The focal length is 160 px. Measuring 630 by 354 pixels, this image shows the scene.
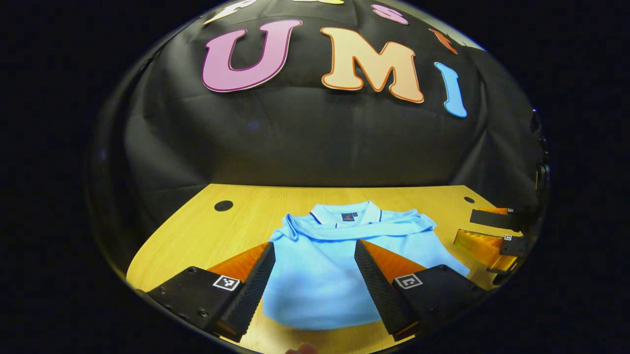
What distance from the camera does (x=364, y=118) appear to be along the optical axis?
0.381m

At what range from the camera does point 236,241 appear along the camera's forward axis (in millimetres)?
248

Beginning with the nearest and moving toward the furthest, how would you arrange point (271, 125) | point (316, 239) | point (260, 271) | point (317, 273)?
point (260, 271)
point (317, 273)
point (316, 239)
point (271, 125)

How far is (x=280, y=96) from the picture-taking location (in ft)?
1.140

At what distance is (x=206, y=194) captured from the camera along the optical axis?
41.5 cm

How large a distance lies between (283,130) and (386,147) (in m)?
0.298

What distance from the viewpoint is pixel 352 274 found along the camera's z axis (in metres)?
0.188

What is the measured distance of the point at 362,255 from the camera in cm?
12.4

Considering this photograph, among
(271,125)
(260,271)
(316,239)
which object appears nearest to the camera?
(260,271)

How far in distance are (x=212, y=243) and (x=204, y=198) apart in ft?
0.741

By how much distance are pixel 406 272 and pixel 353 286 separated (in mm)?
133

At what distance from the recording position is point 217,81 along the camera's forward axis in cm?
29.4

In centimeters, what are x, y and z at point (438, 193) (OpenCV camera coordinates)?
(42.4, 5.1, 41.1)

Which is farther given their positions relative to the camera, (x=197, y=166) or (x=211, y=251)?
(x=197, y=166)

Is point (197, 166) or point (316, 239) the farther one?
point (197, 166)

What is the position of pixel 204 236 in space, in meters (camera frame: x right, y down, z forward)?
(-0.228, 0.130, 0.247)

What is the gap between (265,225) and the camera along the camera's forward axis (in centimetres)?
30.6

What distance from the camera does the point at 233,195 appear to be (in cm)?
42.0

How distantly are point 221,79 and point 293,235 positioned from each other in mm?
490

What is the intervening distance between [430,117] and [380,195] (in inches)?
13.55

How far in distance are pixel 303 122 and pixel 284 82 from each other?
0.458ft

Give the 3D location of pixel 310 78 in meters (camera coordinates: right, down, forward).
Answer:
(-0.010, -0.298, 0.324)

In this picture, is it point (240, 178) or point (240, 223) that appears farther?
point (240, 178)
